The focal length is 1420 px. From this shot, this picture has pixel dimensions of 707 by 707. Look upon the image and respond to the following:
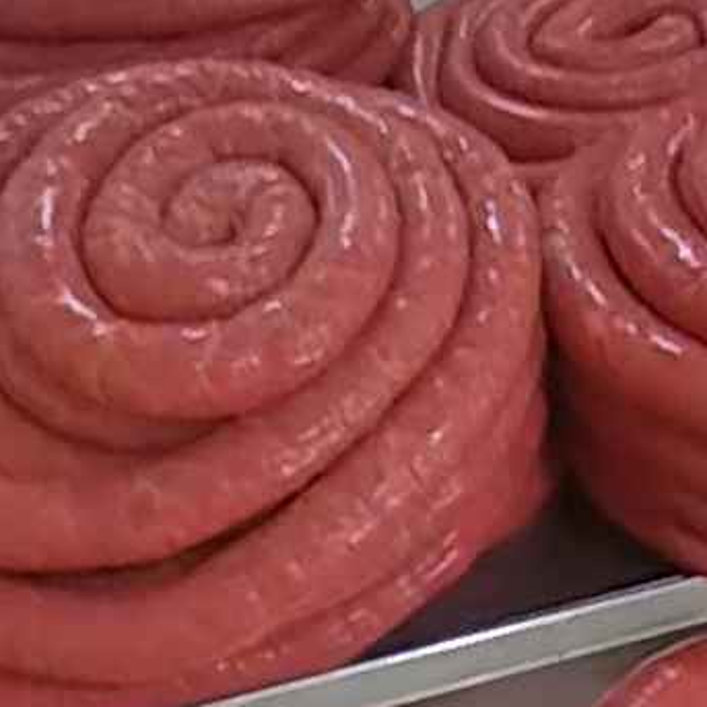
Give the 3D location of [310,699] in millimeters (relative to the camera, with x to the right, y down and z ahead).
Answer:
(-18, 146, 596)

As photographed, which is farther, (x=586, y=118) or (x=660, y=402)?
(x=586, y=118)

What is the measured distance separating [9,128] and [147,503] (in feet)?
0.722

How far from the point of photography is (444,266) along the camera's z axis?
2.029ft

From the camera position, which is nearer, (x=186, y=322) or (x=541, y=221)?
(x=186, y=322)

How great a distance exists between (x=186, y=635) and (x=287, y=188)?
7.83 inches

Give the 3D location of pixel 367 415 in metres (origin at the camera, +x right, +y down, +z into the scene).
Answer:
(0.006, 0.026, 0.586)

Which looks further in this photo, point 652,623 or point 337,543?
point 652,623

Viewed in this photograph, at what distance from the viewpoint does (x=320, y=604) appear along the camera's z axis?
58.4cm

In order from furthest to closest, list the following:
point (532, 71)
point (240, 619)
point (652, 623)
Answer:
1. point (532, 71)
2. point (652, 623)
3. point (240, 619)

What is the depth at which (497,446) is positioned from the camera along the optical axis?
61.2cm

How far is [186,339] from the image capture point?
0.585m

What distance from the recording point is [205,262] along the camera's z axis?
2.024ft

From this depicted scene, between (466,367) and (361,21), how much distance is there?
1.339 ft

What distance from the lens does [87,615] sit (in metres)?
0.585

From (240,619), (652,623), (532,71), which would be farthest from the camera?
(532,71)

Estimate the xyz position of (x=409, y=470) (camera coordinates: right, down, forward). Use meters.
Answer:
(0.023, 0.048, 0.578)

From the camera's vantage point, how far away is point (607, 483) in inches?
26.25

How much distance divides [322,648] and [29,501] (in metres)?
0.138

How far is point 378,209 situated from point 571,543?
216 mm

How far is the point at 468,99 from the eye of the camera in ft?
2.982

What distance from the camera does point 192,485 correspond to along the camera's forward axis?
0.584m

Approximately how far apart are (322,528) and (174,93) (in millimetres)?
253
